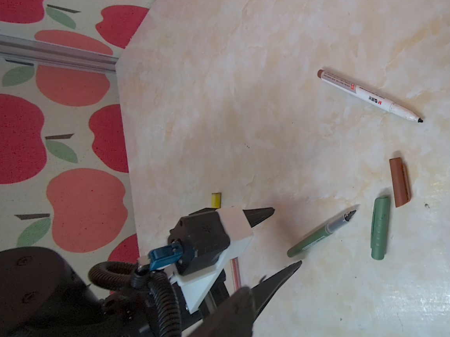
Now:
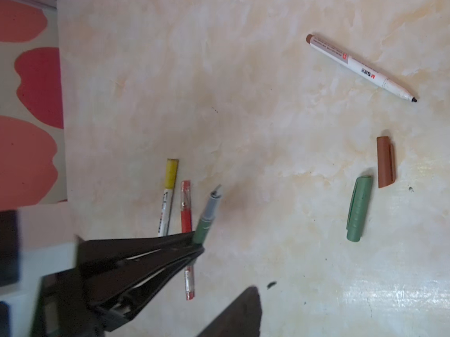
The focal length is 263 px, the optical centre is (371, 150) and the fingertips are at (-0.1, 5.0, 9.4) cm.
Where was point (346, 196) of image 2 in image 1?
[368, 216]
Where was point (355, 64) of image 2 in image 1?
[363, 93]
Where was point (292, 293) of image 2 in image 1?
[328, 310]
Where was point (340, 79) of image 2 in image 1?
[351, 107]
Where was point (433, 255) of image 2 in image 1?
out of view
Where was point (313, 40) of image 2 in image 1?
[323, 75]
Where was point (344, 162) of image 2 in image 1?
[362, 184]
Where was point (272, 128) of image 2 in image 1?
[296, 158]
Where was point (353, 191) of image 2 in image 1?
[373, 212]
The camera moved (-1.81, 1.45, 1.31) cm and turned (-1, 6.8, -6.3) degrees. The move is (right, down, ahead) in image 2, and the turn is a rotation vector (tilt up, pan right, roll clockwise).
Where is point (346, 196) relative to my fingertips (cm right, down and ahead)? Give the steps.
Match in image 1: (368, 216)
Lens distortion: small
With the camera's turn undone = (368, 216) rotated by (1, -6.8, 6.3) degrees = (330, 209)
Shift in x = 330 - 346 = -16 px
Pixels from centre = 330 - 371 = -41 px
Depth = (focal length * move right - pixels from centre * move ahead) / shift = (263 * (-1.81) - (-41) * 1.31) / (-16) = (-476.03 - (-53.71)) / (-16) = -422.32 / (-16) = 26.4 cm
Right of the camera ≈ -2.4 cm
Down from the camera ≈ 4.3 cm
From the fingertips = (right, down, depth) - fingertips = (-2.4, 4.3, 26.4) - (-0.1, 5.0, 9.4) = (-2.3, -0.7, 17.0) cm
Between the fingers? no
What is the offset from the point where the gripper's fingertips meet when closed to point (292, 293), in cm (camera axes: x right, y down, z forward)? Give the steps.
Match in image 1: (328, 310)
Lens distortion: small, but non-square pixels can throw off triangulation
Depth by eye ≈ 28.4 cm
Right of the camera ≈ -8.5 cm
Down from the camera ≈ 14.6 cm
From the fingertips = (right, down, depth) - fingertips = (-8.5, 14.6, 28.4) - (-0.1, 5.0, 9.4) = (-8.4, 9.6, 19.0) cm
Between the fingers? no
